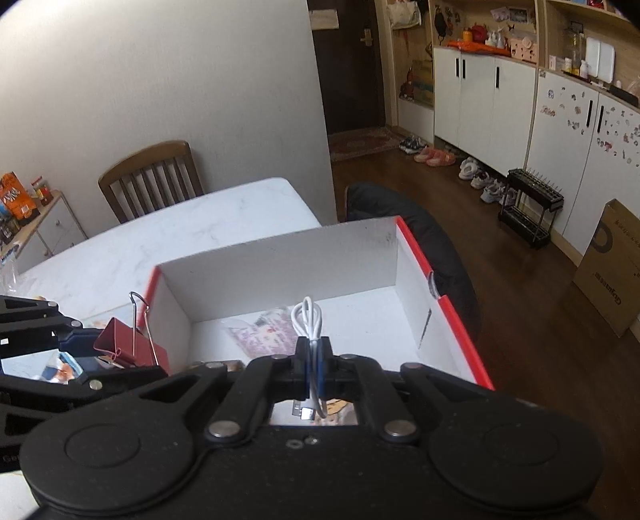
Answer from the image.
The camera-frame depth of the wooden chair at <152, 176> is 113.9cm.
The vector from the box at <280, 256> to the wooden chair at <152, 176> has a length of 114.2cm.
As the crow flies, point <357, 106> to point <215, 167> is 209.7cm.
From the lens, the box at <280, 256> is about 32.4cm away.
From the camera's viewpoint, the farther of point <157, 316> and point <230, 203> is point <230, 203>.
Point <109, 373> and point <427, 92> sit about 275.4cm from each other.
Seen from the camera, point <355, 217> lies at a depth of 55.9cm.
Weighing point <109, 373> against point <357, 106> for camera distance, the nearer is point <109, 373>.
